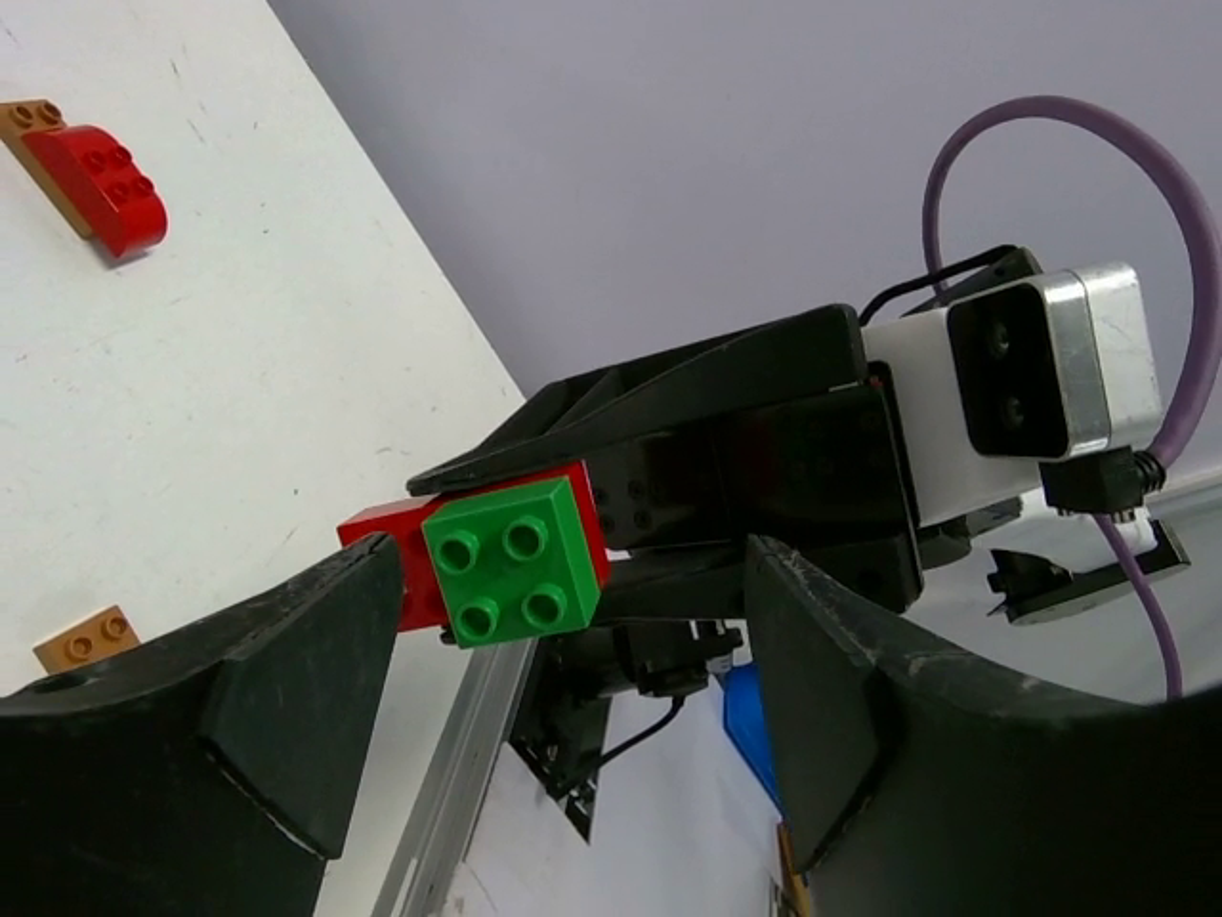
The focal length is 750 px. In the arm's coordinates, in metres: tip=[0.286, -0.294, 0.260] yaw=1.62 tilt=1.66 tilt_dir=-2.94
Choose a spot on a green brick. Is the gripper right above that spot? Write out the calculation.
Green brick: pixel (506, 549)
Spot straight below the gripper: left of the picture
Offset right in the picture ≈ 0.000 m
Offset up in the picture ≈ 0.008 m
Picture right, in the arm's axes = (cos(yaw), sin(yaw)) = (cos(1.62), sin(1.62)) = (-0.049, 0.999)
Picture up, in the arm's axes = (-sin(yaw), cos(yaw)) = (-0.999, -0.049)
Move = offset right × picture right + offset up × picture up = 0.000 × (-0.049, 0.999) + 0.008 × (-0.999, -0.049) = (-0.008, 0.000) m
Target = tip + move = (0.286, -0.294) + (-0.008, 0.000) = (0.278, -0.294) m
Distance to move = √((-0.008)² + 0.000²) = 0.008 m
Lined up (within 0.02 m)? 0.008 < 0.02, so yes
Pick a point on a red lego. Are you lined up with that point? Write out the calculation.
Red lego: pixel (96, 172)
Spot straight below the gripper: left of the picture
Offset right in the picture ≈ -0.111 m (measured parallel to the ground, though from here the point appears right of the landing spot)
Offset up in the picture ≈ 0.256 m
Picture right, in the arm's axes = (cos(yaw), sin(yaw)) = (cos(1.62), sin(1.62)) = (-0.049, 0.999)
Picture up, in the arm's axes = (-sin(yaw), cos(yaw)) = (-0.999, -0.049)
Move = offset right × picture right + offset up × picture up = -0.111 × (-0.049, 0.999) + 0.256 × (-0.999, -0.049) = (-0.250, -0.123) m
Target = tip + move = (0.286, -0.294) + (-0.250, -0.123) = (0.036, -0.417) m
Distance to move = √((-0.250)² + (-0.123)²) = 0.279 m
Lined up (within 0.02 m)? 0.279 ≥ 0.02, so no
